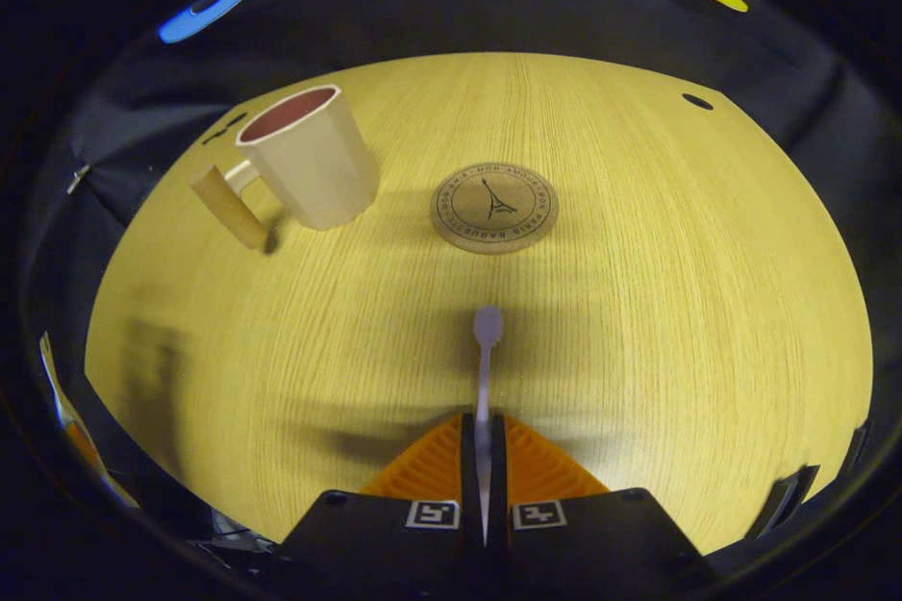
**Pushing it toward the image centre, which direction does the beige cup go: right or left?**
Right

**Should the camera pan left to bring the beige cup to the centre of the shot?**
Yes

